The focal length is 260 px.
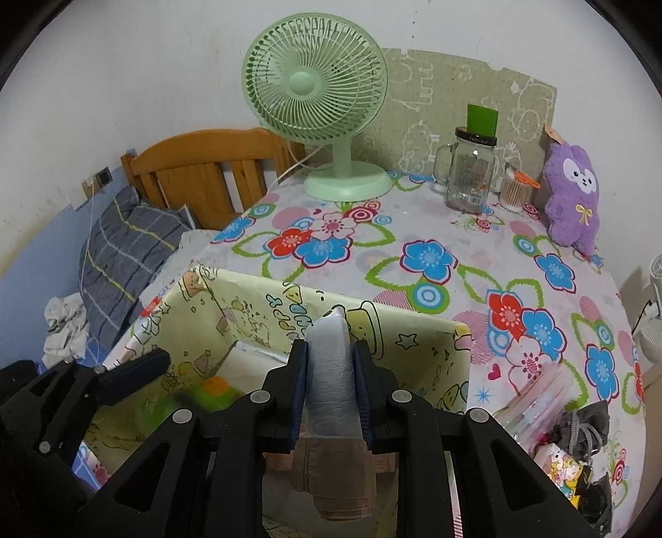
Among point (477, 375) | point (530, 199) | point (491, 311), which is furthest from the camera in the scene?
point (530, 199)

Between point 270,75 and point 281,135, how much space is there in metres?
0.104

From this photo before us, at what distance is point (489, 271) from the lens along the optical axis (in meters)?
0.281

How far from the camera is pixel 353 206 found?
40.9 centimetres

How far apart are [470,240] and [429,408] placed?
326mm

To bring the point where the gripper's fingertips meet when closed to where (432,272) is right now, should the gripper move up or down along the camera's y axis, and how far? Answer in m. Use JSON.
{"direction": "up", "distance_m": 0.050}

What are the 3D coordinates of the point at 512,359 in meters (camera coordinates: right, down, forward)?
(0.180, 0.074, 0.194)

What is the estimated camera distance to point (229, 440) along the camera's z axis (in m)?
0.057

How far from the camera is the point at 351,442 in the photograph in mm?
88

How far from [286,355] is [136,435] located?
5.53 inches

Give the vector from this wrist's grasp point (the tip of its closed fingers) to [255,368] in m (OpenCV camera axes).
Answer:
(-0.063, 0.035, 0.071)

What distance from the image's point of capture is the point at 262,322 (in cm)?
17.9

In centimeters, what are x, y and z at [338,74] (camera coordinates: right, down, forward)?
(1.2, -26.3, 24.1)

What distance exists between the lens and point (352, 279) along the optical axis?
289 mm

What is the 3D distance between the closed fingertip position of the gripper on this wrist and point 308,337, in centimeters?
1.9

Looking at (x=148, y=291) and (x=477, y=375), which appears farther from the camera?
(x=148, y=291)

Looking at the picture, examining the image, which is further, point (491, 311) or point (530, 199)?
point (530, 199)

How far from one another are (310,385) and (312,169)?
53.2cm

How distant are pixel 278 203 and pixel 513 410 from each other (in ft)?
1.483

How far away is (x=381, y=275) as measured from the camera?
290 millimetres

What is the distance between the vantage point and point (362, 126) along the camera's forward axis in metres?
0.314

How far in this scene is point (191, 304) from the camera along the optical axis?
172 millimetres

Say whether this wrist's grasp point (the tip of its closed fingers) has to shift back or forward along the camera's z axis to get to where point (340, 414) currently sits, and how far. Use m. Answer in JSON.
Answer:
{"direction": "back", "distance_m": 0.036}

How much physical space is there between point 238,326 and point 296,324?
0.219ft

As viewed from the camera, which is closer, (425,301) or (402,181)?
(425,301)

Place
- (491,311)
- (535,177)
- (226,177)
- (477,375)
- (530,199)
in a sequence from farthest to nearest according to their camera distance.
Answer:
(226,177) → (530,199) → (535,177) → (491,311) → (477,375)

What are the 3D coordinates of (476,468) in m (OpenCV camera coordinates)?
(0.039, 0.049, 0.046)
